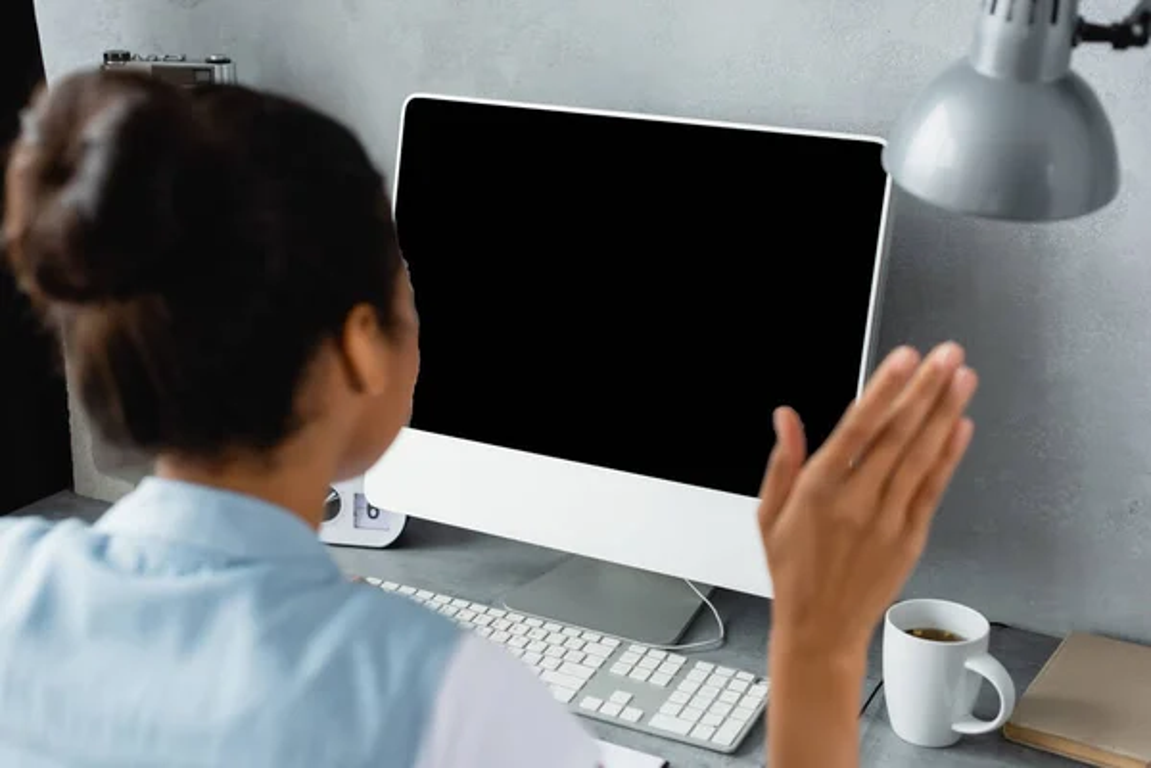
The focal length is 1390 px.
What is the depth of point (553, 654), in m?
1.172
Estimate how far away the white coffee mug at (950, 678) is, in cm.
110.0
